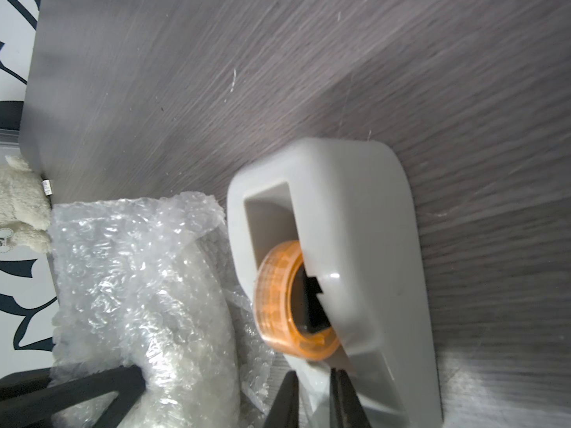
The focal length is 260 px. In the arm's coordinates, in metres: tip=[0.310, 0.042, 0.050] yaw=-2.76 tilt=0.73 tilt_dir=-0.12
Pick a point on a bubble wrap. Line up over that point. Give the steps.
Bubble wrap: pixel (155, 304)
Spot straight below the gripper: (324, 380)
Offset right in the picture ≈ -0.108 m
Offset up in the picture ≈ 0.005 m
Picture right, in the arm's axes = (cos(yaw), sin(yaw)) = (cos(-2.76), sin(-2.76)) = (-0.928, -0.372)
Picture up, in the arm's axes = (-sin(yaw), cos(yaw)) = (0.372, -0.928)
Move = offset right × picture right + offset up × picture up = -0.108 × (-0.928, -0.372) + 0.005 × (0.372, -0.928) = (0.102, 0.036) m
Target = tip + move = (0.310, 0.042) + (0.102, 0.036) = (0.412, 0.078) m
Distance to move = √(0.102² + 0.036²) = 0.108 m
Lined up already (within 0.02 m)? 0.108 ≥ 0.02, so no
